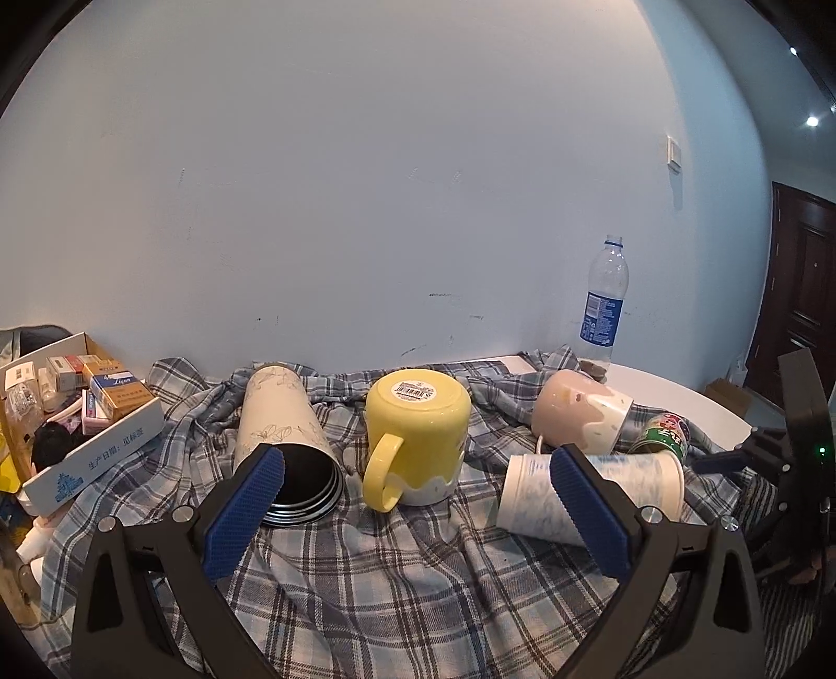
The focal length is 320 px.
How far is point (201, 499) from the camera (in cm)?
20.8
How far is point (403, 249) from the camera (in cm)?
41.9
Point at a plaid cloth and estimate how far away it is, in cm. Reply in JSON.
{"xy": [407, 590], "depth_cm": 16.8}
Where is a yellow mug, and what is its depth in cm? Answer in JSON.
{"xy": [416, 411], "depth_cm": 22.2}
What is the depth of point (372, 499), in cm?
20.5
